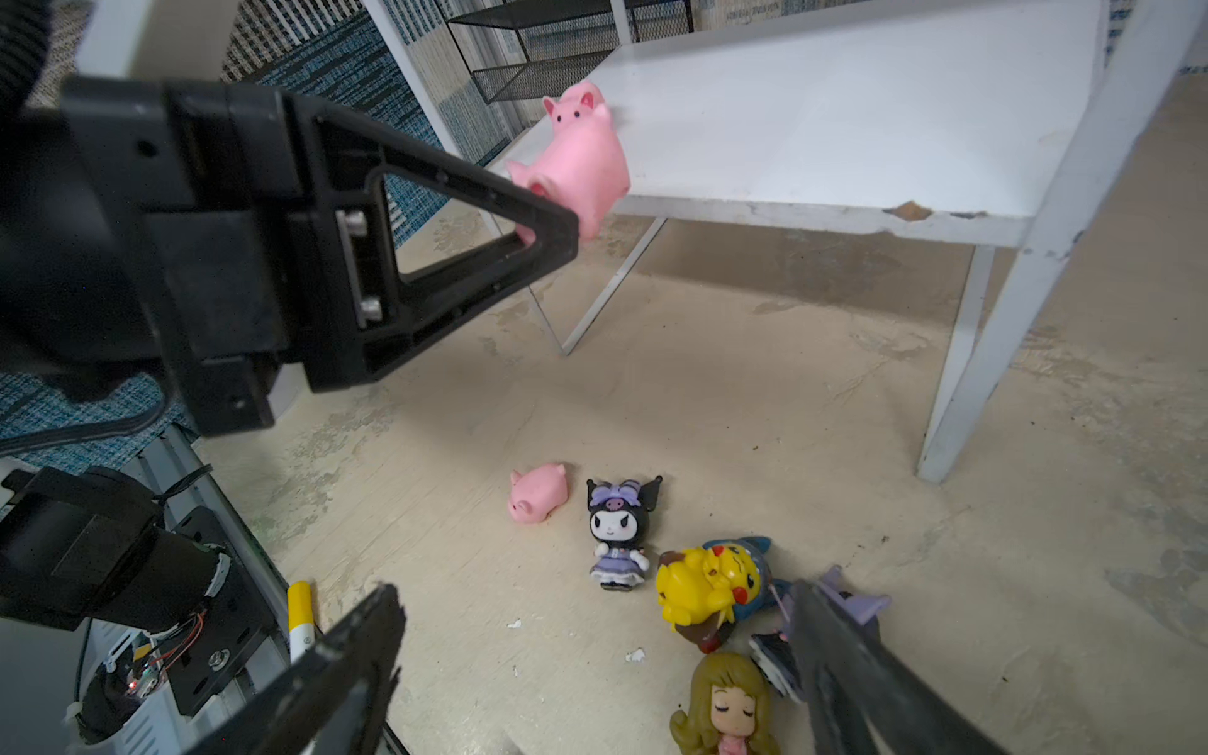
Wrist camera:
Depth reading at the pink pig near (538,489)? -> 0.295m
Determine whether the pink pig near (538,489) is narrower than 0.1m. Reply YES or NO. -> YES
